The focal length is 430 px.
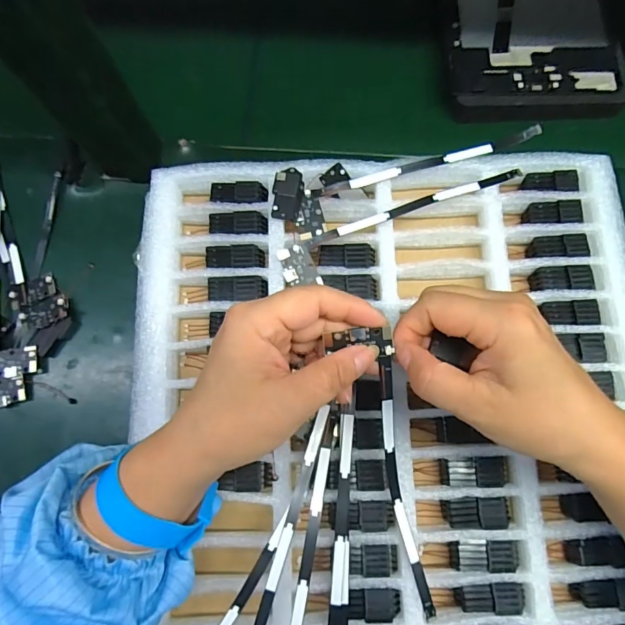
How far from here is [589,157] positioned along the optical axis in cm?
31.9

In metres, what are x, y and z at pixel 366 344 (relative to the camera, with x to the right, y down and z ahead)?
(0.028, 0.017, 0.225)

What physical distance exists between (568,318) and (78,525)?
32.5 centimetres

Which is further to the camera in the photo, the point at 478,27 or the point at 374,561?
the point at 478,27

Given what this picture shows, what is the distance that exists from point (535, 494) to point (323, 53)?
17.13 inches

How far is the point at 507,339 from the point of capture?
191 millimetres

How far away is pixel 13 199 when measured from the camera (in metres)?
0.384

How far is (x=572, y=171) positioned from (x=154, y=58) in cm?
37.9

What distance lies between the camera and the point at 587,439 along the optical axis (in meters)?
0.193

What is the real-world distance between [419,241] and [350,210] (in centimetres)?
5.5

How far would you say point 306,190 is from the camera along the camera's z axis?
12.26 inches

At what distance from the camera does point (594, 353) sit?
0.291 meters

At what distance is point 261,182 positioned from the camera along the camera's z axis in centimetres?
32.0

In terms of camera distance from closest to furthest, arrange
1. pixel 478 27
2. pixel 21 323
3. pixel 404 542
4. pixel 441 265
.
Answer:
1. pixel 404 542
2. pixel 441 265
3. pixel 21 323
4. pixel 478 27

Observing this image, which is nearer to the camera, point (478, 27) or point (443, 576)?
point (443, 576)

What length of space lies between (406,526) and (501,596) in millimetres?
71

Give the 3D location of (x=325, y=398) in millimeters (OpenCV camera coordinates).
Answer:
(6, 41, 205)

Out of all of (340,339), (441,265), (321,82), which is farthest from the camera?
(321,82)

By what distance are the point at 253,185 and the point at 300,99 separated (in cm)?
16.9

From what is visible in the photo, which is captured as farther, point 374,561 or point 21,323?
point 21,323

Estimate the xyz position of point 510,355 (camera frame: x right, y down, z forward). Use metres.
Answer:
(0.087, 0.019, 0.191)

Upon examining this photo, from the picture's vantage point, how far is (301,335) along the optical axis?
22.4 cm

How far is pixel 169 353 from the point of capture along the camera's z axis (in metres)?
0.291
